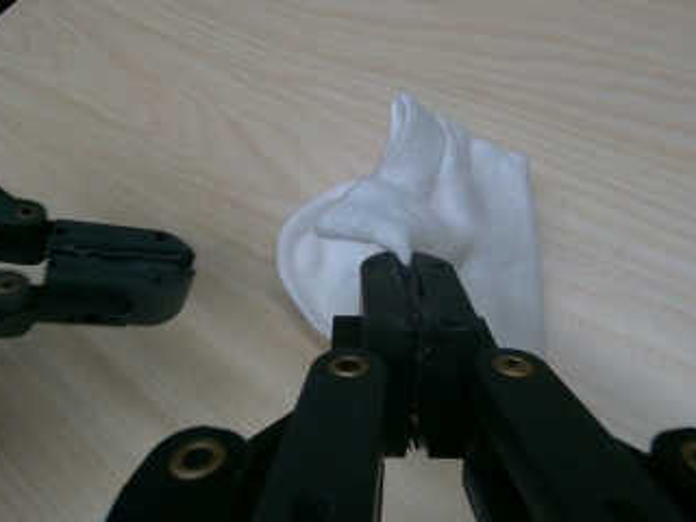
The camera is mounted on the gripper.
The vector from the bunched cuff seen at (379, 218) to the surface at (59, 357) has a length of 158 millimetres.
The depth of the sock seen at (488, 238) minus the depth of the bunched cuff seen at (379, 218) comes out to 24 millimetres.
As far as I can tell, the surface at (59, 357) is 207 millimetres from the camera.
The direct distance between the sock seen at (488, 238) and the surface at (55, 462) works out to 187 millimetres.
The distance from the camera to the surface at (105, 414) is 191 millimetres.
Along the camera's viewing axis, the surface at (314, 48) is 254 millimetres out.
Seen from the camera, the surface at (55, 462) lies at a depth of 187 millimetres.
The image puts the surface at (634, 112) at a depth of 196 millimetres.
